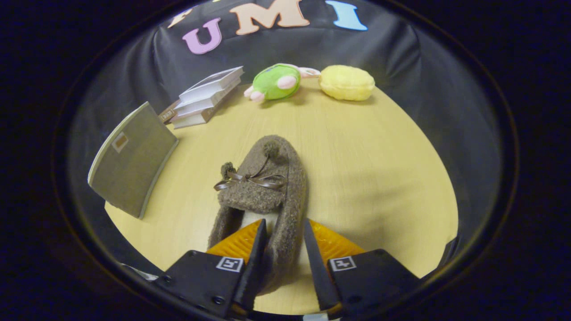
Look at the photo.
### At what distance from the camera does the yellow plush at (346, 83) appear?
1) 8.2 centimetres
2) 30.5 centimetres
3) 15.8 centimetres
2

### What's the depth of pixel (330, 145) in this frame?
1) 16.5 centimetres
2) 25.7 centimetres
2

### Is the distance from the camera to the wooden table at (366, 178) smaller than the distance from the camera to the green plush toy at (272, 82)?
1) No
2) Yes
2

